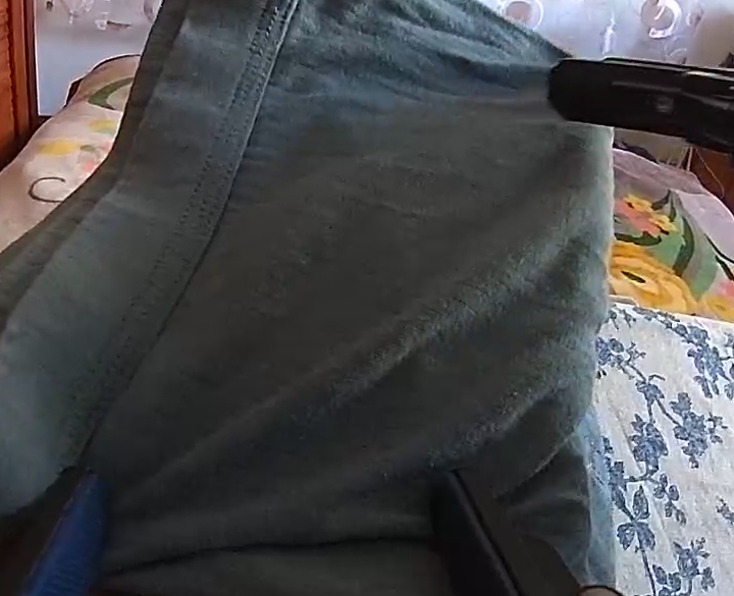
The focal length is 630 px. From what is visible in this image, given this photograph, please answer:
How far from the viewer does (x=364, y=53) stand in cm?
16.8

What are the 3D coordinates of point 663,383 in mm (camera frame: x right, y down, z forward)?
(171, 47, 329)

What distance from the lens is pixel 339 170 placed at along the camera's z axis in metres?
0.148

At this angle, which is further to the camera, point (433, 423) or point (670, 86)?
point (670, 86)

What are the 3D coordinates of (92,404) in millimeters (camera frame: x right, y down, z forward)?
(-50, 20, 105)

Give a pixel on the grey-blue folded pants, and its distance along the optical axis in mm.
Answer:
[331, 271], 131 mm

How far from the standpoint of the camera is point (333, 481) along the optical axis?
10.7cm

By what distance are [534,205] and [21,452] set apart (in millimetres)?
125

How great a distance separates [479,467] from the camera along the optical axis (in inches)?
4.55

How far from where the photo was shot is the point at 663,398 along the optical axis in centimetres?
31.9

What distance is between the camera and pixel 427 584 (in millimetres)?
101

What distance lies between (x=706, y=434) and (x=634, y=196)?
42.19 inches

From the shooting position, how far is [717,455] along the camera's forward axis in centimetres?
29.3

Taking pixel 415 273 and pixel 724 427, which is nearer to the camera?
pixel 415 273

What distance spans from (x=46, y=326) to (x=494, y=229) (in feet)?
0.323

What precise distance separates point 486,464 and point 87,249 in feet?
0.296

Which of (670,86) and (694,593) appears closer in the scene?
(670,86)

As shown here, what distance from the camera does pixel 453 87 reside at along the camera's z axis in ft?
0.574
